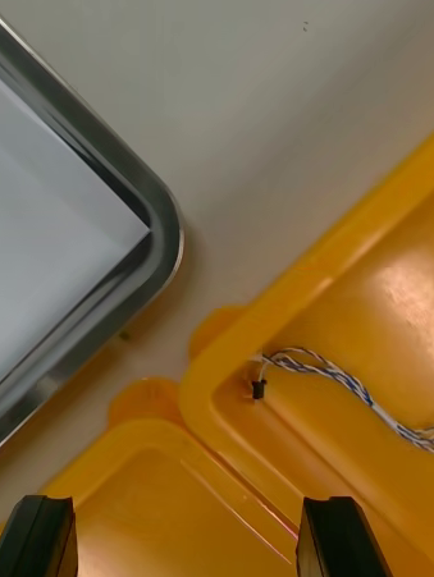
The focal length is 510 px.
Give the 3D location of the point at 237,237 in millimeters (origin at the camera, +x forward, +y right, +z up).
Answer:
(279, 11, 28)

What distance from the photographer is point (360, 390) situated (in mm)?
301

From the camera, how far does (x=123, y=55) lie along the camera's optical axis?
0.250m

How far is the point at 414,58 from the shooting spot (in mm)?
264

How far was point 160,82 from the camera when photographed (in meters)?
0.256

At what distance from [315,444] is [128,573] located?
5.68 inches

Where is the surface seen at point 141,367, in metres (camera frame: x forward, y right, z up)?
(0.292, -0.044, -0.046)

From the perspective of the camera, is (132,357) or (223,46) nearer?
(223,46)

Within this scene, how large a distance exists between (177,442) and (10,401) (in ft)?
0.323

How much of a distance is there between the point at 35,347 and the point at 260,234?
0.140 meters

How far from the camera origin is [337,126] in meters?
0.269

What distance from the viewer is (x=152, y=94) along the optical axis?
257 mm

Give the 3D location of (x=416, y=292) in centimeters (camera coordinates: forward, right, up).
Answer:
(29.3, 11.3, -0.2)

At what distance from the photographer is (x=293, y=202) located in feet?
0.908

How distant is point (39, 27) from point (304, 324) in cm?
21.1

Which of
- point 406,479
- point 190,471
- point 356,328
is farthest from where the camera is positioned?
point 406,479

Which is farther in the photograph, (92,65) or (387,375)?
(387,375)

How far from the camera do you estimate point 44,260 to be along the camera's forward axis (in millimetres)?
268

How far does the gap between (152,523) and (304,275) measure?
7.66 inches

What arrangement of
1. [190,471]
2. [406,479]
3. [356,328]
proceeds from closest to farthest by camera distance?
1. [190,471]
2. [356,328]
3. [406,479]

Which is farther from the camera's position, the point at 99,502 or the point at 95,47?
the point at 99,502

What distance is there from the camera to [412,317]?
296 millimetres
